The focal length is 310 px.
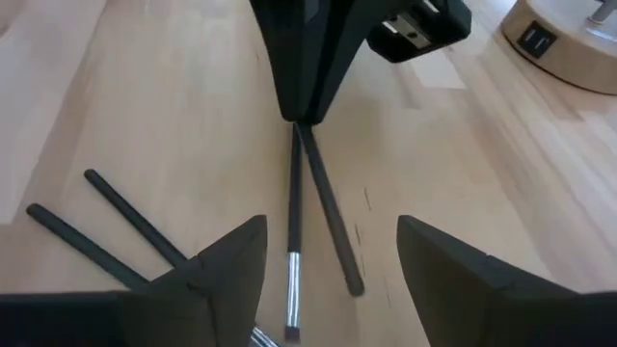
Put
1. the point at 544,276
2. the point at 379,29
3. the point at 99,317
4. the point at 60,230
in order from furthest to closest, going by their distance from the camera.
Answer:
1. the point at 379,29
2. the point at 544,276
3. the point at 60,230
4. the point at 99,317

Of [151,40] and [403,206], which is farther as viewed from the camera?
[151,40]

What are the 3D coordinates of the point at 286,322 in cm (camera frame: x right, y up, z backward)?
(-0.7, -5.8, -12.3)

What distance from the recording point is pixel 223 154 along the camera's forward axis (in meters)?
0.165

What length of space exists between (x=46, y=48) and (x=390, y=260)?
0.231m

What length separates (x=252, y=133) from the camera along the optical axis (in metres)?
0.177

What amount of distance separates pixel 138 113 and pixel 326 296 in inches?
5.42

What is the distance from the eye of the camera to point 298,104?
4.86 inches

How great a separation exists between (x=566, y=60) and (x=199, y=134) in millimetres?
319

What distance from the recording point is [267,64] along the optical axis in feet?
0.713

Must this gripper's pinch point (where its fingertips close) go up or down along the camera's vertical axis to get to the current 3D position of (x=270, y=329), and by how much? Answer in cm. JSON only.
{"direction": "down", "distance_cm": 4.1}

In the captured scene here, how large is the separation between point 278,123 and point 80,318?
15.8 centimetres

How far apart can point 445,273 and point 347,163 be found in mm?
106

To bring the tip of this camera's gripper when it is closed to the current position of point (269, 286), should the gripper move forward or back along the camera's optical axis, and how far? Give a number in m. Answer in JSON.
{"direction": "forward", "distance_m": 0.021}

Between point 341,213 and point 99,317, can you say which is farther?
point 341,213

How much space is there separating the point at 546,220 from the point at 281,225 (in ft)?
0.513

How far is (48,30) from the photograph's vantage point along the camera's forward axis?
7.71 inches

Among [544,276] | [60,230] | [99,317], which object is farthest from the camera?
[544,276]

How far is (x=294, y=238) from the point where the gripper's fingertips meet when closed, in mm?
40

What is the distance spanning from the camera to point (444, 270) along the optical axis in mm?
77

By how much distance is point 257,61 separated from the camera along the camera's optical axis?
0.217 metres

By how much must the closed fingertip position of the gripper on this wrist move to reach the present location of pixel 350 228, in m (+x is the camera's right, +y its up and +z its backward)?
(0.011, -0.007, -0.044)

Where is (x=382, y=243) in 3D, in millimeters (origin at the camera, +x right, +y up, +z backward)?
(37, -33, -152)

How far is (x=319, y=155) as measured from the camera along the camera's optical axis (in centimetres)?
17.5

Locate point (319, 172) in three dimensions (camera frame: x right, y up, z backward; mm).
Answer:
(7, 2, -169)

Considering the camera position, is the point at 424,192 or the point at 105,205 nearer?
the point at 105,205

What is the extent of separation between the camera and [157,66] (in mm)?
195
